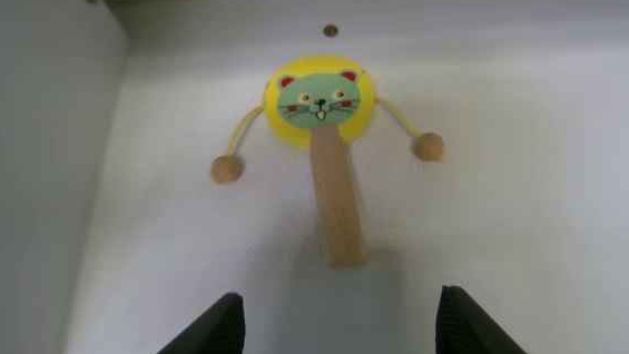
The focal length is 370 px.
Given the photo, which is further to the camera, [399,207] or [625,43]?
[625,43]

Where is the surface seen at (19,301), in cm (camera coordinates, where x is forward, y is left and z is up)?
(12.1, 10.0, -4.2)

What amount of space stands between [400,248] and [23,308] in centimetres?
13.8

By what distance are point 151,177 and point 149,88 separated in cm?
5.3

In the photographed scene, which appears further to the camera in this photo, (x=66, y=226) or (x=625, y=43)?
(x=625, y=43)

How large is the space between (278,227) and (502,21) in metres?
0.162

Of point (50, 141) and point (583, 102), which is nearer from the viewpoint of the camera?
point (50, 141)

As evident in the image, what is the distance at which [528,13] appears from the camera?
198 millimetres

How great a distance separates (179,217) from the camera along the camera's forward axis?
0.161m

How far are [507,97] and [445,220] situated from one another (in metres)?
0.073

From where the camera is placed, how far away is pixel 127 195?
0.167 m

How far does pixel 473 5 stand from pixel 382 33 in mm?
55

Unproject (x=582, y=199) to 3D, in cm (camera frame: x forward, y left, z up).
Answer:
(15.3, -11.4, -1.0)

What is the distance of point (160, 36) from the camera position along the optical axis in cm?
20.8

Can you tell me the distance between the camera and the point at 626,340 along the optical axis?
130mm

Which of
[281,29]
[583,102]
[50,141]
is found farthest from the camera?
[281,29]

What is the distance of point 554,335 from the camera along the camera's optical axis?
13.2cm

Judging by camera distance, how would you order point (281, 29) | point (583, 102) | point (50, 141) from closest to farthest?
1. point (50, 141)
2. point (583, 102)
3. point (281, 29)

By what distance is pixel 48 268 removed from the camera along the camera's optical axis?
0.135m

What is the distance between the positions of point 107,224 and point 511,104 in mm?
196

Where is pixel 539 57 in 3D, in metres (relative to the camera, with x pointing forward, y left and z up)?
(0.186, -0.114, 0.061)

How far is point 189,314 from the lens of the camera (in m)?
0.143

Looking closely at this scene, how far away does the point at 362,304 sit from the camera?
14.1 centimetres
